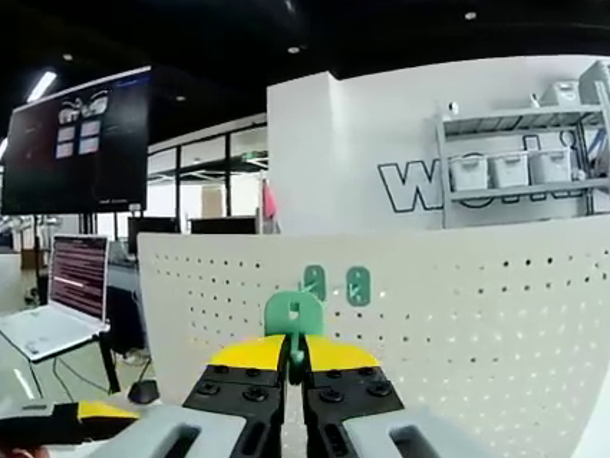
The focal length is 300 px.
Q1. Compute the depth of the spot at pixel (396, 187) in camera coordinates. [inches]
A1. roughly 105.9in

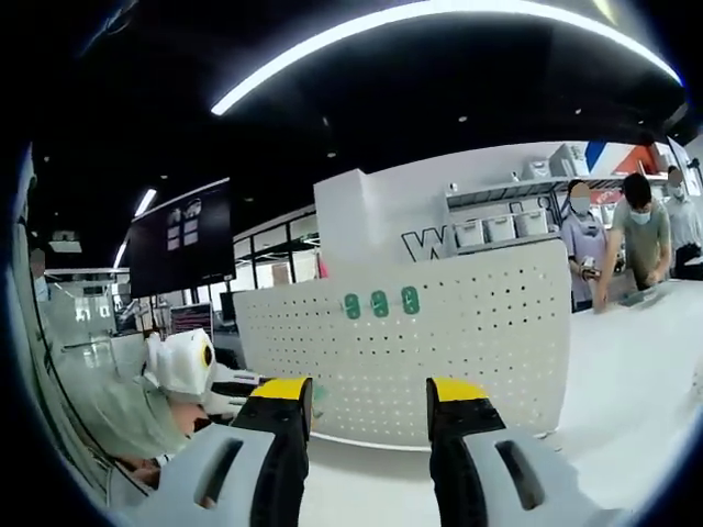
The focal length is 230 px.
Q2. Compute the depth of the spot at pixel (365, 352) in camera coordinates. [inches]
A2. roughly 15.5in

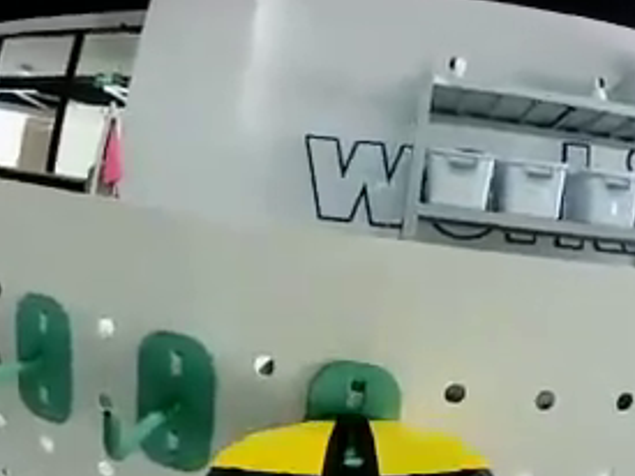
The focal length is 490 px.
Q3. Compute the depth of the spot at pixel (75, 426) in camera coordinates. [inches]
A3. roughly 5.6in

